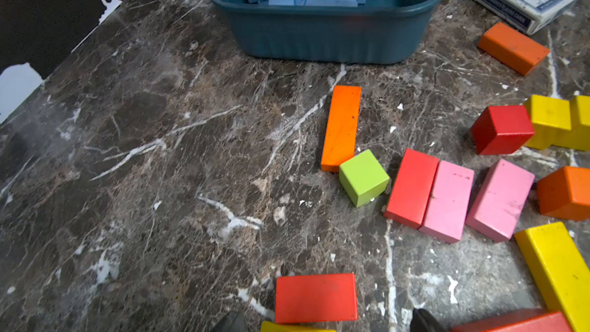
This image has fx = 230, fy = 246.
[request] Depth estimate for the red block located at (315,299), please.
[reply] approximately 16.8cm
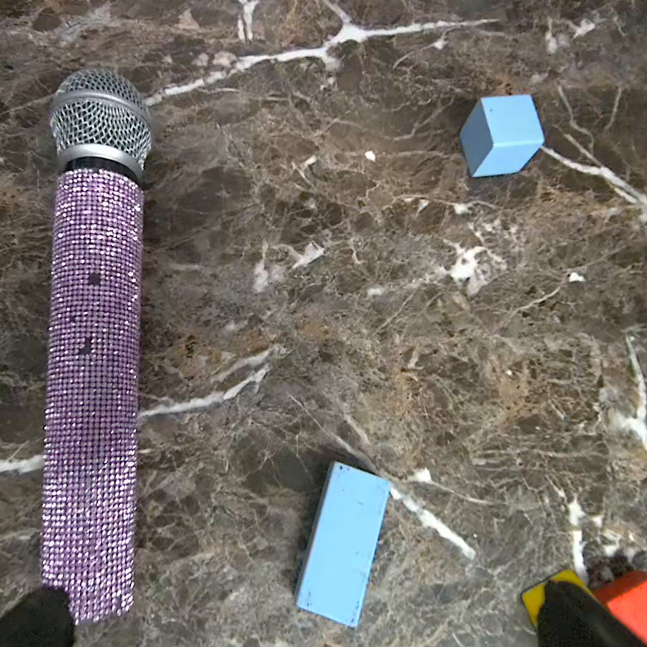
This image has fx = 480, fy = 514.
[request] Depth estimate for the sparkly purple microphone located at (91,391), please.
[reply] approximately 20.0cm
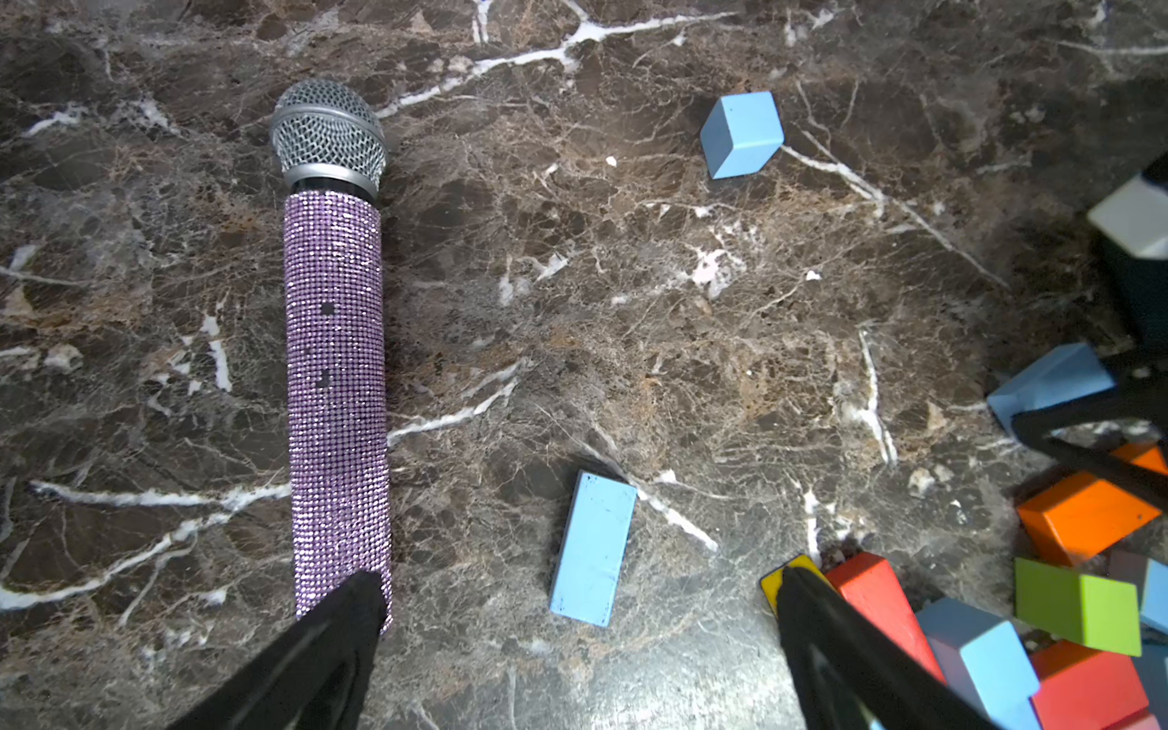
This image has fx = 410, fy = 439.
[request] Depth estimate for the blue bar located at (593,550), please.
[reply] approximately 19.3cm
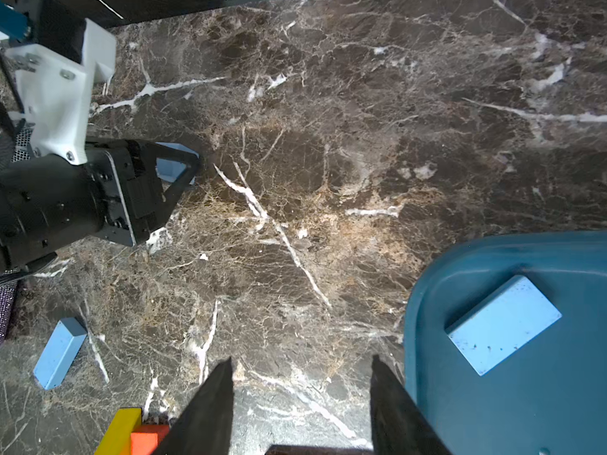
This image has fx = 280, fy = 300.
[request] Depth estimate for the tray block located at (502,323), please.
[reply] approximately 17.8cm
